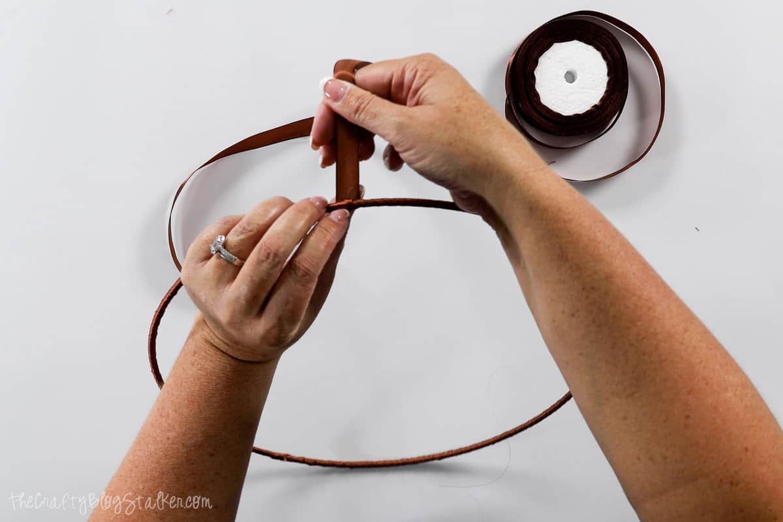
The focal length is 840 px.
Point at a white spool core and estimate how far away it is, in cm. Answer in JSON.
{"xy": [571, 77], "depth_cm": 59.7}
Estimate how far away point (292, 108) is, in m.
0.581
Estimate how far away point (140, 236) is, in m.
0.577
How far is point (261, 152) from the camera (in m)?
0.579
